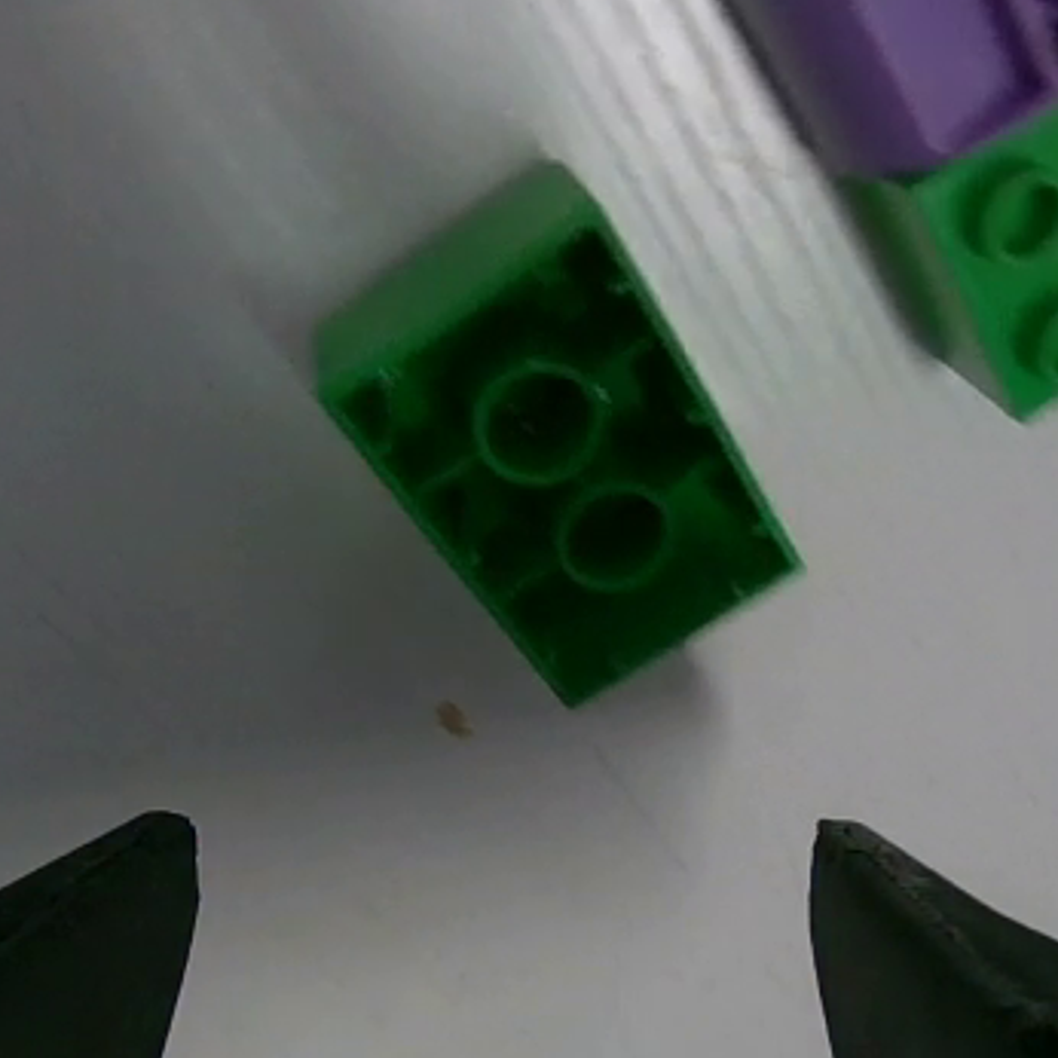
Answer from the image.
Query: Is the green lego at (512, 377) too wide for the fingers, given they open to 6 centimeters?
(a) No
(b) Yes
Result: (a) No
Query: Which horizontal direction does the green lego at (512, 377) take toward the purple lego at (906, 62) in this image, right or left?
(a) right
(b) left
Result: (a) right
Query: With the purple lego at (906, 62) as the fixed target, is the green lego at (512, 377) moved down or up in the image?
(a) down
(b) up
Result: (b) up
